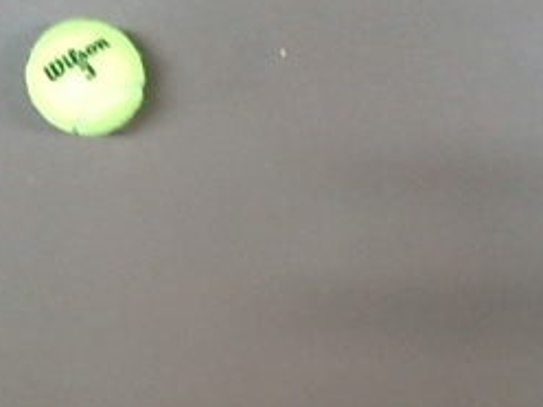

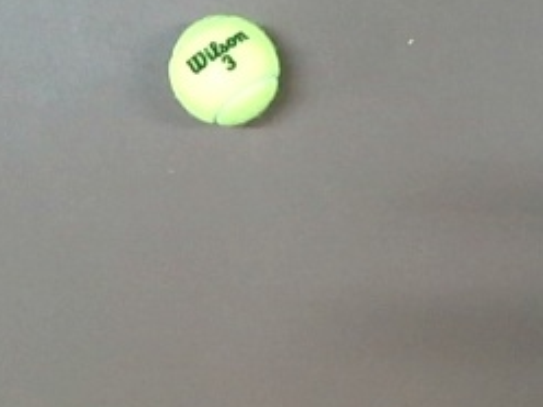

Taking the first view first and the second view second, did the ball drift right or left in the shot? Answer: Right.
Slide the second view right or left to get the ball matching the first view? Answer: Left.
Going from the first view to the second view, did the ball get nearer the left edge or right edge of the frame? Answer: Right edge.
